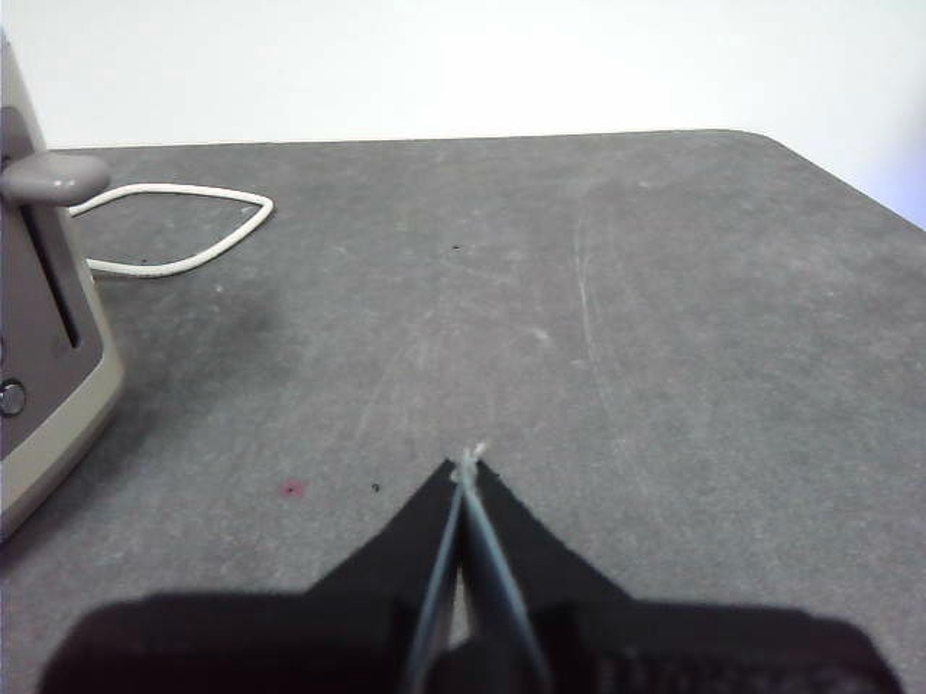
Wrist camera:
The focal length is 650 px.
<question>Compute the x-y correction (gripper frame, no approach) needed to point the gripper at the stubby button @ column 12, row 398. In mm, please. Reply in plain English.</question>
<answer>Go 169 mm to the left and 32 mm down.</answer>
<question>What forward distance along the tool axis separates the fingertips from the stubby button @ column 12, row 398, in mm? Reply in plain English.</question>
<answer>Approximately 101 mm.</answer>
